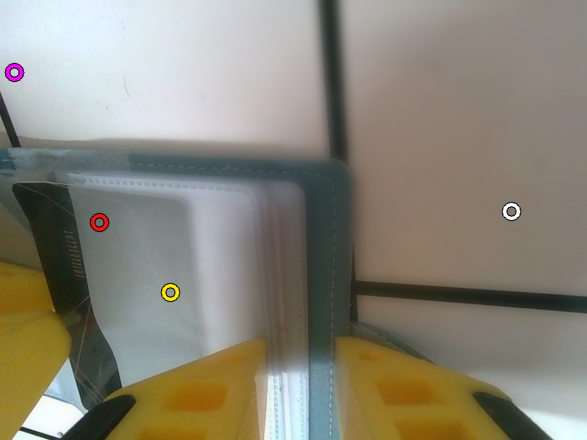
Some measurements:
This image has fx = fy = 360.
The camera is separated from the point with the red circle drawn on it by 91 millimeters.
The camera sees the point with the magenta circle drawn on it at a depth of 99 millimeters.
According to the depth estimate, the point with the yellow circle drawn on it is 92 millimeters from the camera.
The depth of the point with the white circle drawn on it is 70 millimeters.
